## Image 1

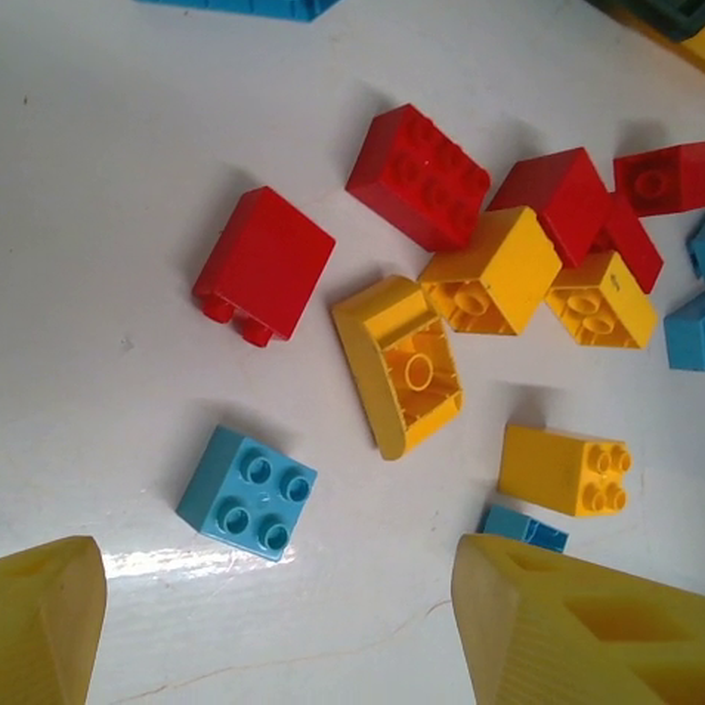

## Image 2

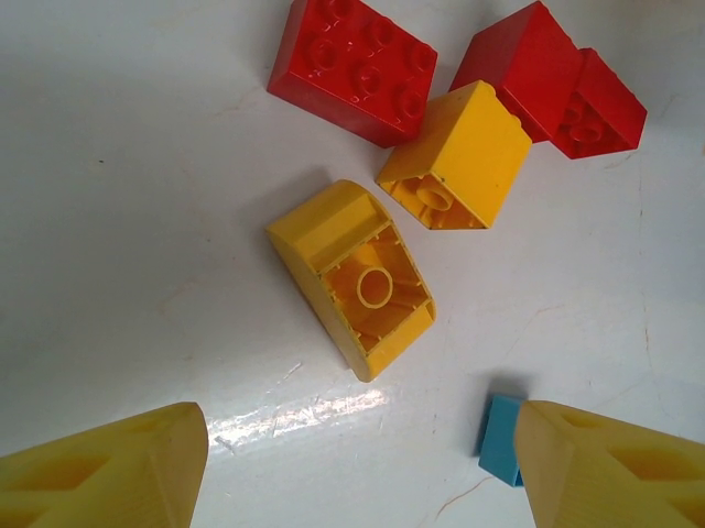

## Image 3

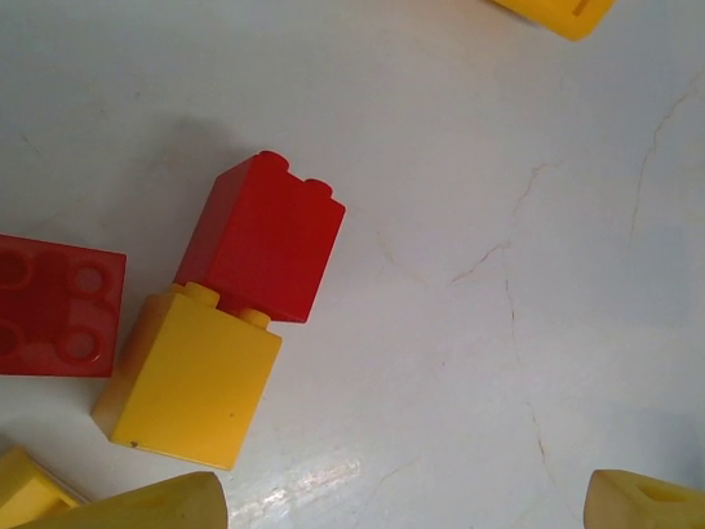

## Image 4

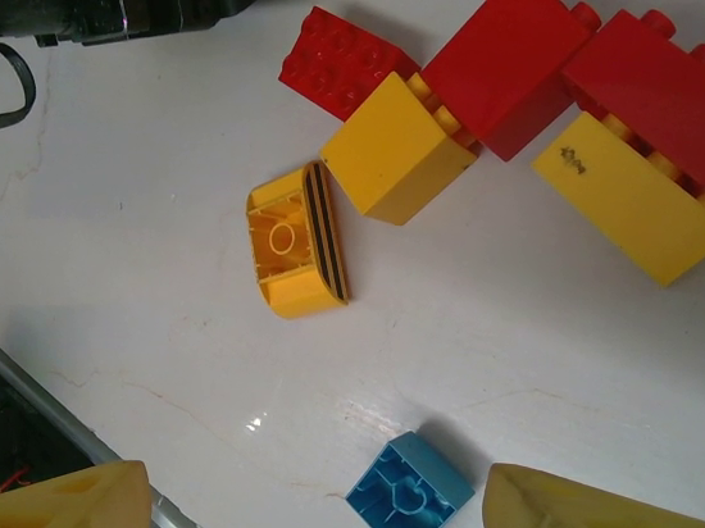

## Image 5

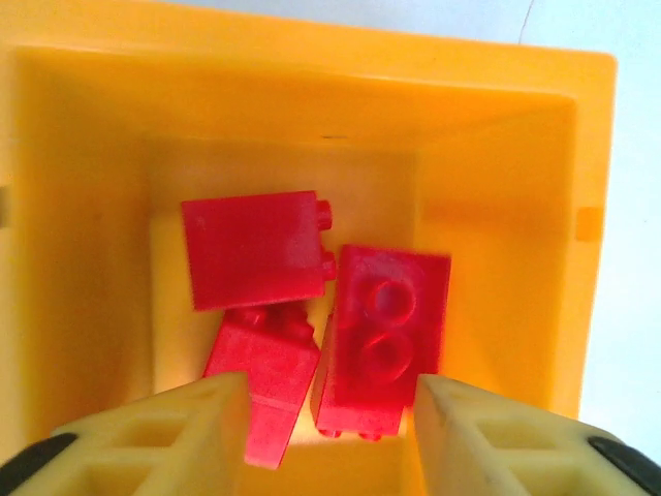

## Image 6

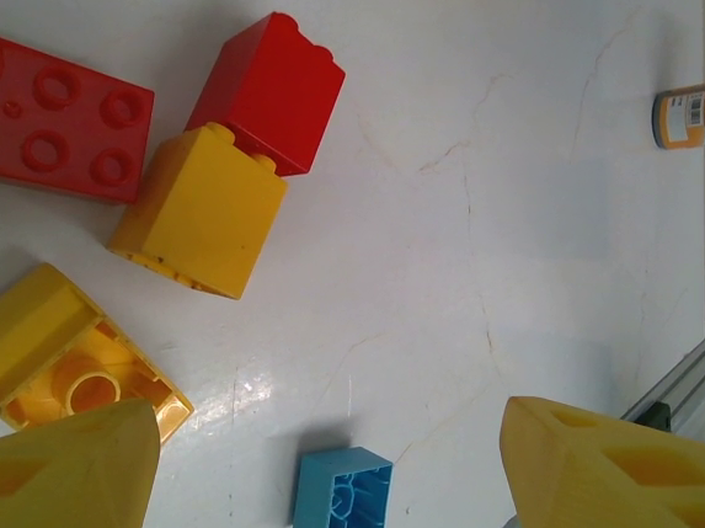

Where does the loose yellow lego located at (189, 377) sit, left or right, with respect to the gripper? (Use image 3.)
left
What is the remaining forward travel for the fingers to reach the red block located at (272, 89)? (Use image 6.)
79 millimetres
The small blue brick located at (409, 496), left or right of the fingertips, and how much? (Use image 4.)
35 millimetres right
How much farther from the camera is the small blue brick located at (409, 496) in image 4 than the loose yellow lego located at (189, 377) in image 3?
61 millimetres
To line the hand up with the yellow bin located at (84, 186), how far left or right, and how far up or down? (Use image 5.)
55 millimetres left, then 44 millimetres up
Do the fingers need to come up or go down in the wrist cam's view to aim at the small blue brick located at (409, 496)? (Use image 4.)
down
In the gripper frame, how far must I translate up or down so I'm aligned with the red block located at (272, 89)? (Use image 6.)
51 millimetres up
